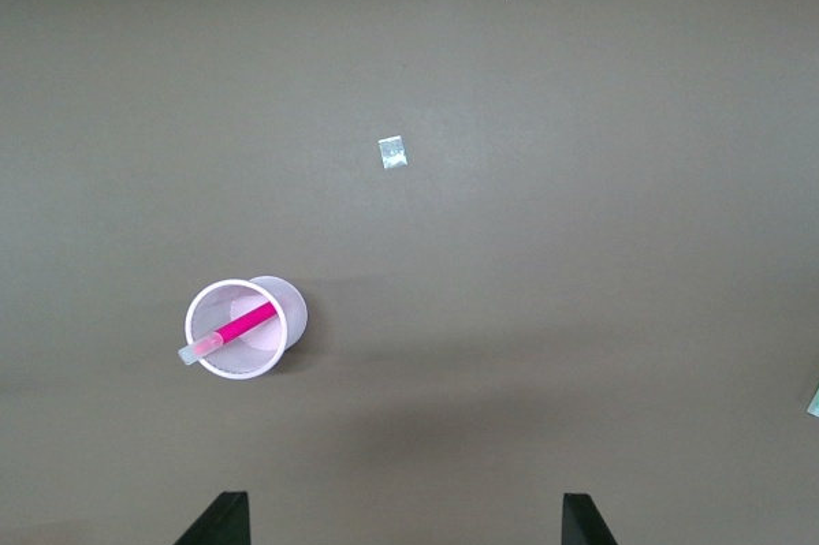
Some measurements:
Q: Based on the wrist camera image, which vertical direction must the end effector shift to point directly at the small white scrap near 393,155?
Looks like up.
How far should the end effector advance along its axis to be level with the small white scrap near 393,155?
39.3 cm.
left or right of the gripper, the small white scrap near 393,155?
The small white scrap near 393,155? left.
